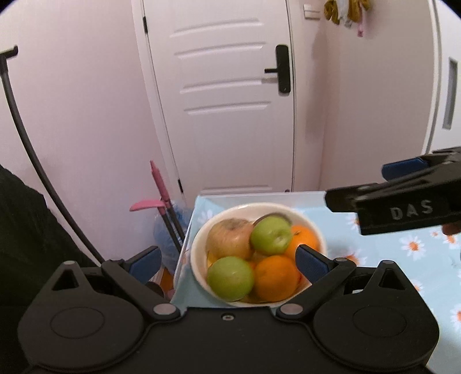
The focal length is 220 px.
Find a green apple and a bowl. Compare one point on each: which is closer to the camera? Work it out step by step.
Green apple: pixel (229, 277), depth ≈ 22.7 cm
Bowl: pixel (250, 212), depth ≈ 38.9 cm
Comparison: 22.7 < 38.9
Closer: green apple
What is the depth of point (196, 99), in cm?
112.2
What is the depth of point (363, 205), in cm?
9.0
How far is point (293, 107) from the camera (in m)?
1.100
